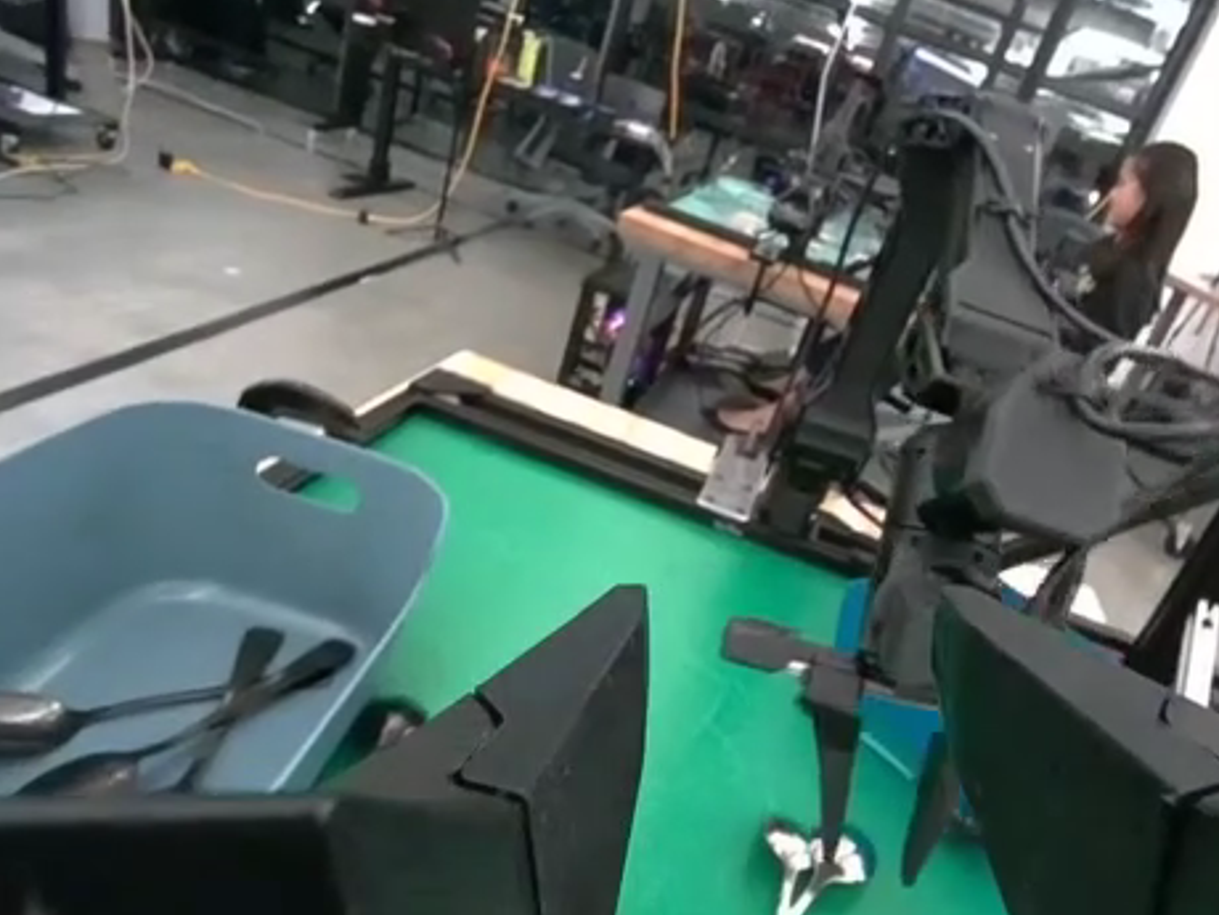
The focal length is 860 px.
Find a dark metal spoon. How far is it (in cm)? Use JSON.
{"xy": [102, 773], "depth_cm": 37.2}
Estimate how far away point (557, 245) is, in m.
4.630
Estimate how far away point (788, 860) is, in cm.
46.7
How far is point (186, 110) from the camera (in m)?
4.509
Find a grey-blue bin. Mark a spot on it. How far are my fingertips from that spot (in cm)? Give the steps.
Where the fingertips would meet: pixel (793, 625), depth ~ 11.0 cm
Grey-blue bin: pixel (72, 574), depth ~ 43.8 cm
Ahead = object depth - fingertip depth = 43.8 - 11.0 = 32.8 cm
Right of the fingertips ~ -34.1 cm
Down from the fingertips ~ 3.2 cm
Distance = sqrt(ahead**2 + right**2 + down**2) = sqrt(32.8**2 + (-34.1)**2 + 3.2**2) = 47.4 cm
